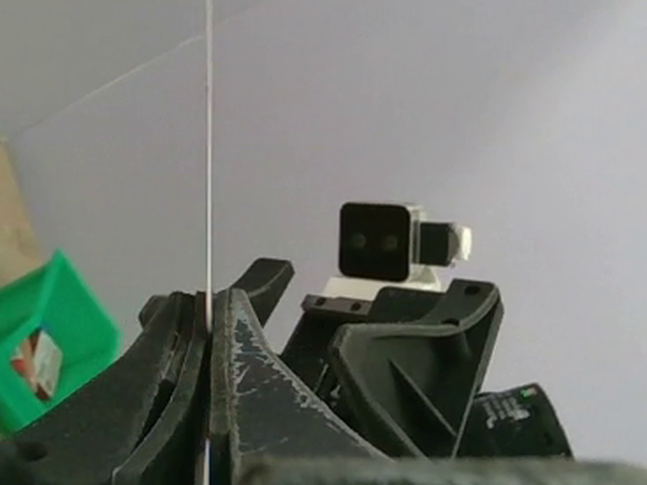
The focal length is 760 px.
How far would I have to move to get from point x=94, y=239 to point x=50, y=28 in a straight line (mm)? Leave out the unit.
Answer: 261
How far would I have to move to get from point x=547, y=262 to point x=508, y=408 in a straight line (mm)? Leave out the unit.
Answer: 487
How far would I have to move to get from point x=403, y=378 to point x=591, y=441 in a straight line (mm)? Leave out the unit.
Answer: 605
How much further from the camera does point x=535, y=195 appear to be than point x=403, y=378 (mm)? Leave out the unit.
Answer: 585
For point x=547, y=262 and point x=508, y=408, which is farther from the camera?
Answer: point x=547, y=262
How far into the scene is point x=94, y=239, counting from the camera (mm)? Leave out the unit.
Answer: 918
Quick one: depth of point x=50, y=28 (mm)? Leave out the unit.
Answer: 818
